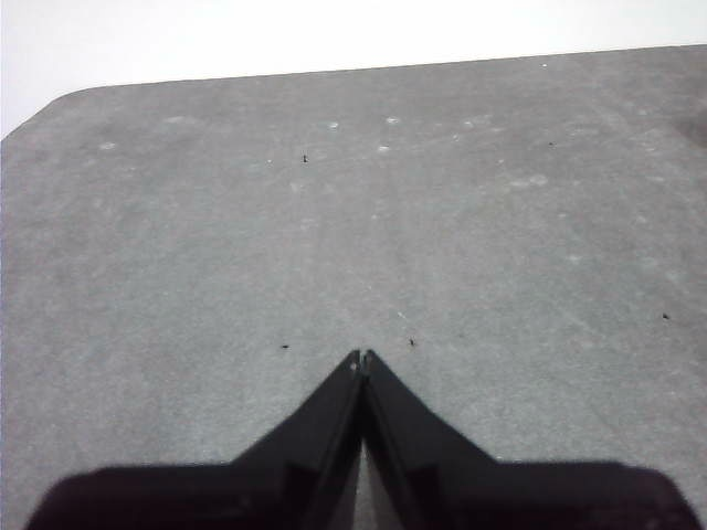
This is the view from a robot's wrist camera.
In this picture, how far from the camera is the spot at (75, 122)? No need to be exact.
58 centimeters
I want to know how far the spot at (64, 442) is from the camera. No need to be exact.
24 centimeters
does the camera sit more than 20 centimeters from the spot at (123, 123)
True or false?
True
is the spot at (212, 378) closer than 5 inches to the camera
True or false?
False
